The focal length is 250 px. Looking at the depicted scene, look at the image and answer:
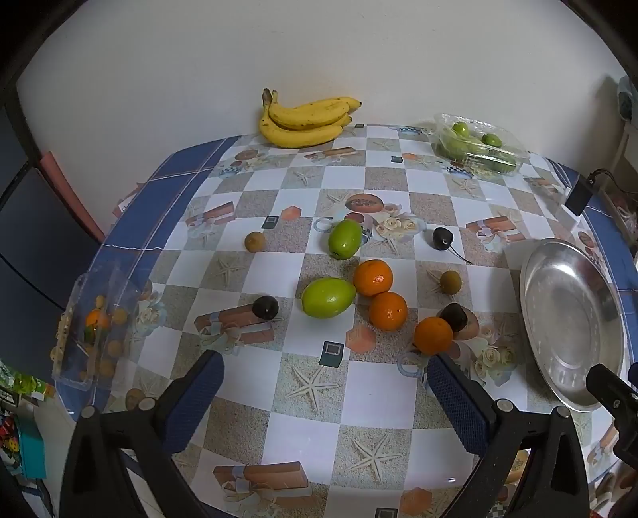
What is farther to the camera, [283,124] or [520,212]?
[283,124]

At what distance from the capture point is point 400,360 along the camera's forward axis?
21.9 centimetres

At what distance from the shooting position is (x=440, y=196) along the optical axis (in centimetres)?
32.6

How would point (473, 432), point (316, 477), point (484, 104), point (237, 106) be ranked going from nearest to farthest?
1. point (473, 432)
2. point (316, 477)
3. point (484, 104)
4. point (237, 106)

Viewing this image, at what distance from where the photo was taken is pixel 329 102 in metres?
0.415

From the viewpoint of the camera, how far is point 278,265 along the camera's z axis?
29.8cm

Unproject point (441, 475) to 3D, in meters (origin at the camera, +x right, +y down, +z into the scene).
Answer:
(0.109, 0.180, 0.153)

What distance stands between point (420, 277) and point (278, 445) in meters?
0.233

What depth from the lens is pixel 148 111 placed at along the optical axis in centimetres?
45.1

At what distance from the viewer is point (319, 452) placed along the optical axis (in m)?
0.184

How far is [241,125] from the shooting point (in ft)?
1.686

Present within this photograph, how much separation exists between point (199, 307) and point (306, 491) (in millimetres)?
241

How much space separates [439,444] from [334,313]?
16.6 centimetres

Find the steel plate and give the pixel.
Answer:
(570, 319)

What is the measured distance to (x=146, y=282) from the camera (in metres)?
0.316

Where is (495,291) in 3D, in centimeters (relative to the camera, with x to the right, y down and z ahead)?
(20.6, 1.3, 24.1)

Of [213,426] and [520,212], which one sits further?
[520,212]

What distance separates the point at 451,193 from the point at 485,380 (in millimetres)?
274
